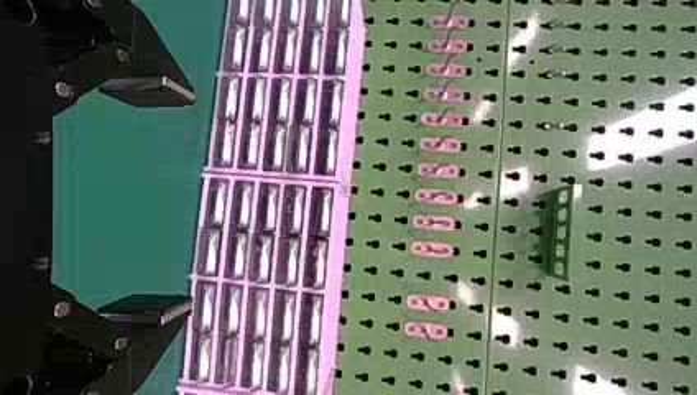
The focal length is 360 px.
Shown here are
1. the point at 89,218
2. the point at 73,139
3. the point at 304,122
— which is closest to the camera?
the point at 73,139

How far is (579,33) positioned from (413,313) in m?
0.615

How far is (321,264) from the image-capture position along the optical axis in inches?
20.91

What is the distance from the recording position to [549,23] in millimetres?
681

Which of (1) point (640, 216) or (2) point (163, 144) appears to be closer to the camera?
(2) point (163, 144)

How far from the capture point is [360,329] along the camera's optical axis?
0.663 metres

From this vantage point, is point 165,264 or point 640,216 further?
point 640,216

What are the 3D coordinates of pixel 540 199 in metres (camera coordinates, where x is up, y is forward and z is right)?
(0.002, 0.647, 0.347)

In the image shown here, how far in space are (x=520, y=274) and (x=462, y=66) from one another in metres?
0.406

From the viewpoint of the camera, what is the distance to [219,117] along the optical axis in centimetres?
56.6

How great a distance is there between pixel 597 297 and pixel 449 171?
1.114 feet

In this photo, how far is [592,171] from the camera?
0.643m

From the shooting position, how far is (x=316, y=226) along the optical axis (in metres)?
0.540

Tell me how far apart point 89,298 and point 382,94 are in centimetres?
57.9

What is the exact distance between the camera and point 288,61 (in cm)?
56.2

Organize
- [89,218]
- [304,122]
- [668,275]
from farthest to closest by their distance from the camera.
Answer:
[668,275]
[304,122]
[89,218]

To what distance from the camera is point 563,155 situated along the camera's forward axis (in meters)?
0.651

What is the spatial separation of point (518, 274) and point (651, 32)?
0.514m

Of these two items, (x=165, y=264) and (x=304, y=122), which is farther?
(x=304, y=122)

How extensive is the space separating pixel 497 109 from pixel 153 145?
1.913 ft

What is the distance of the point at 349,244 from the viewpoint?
70.6 cm

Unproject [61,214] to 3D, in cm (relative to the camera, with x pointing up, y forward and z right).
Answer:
(-1.3, 32.6, -26.8)

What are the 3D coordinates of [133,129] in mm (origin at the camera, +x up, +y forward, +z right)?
(83, 409, -251)
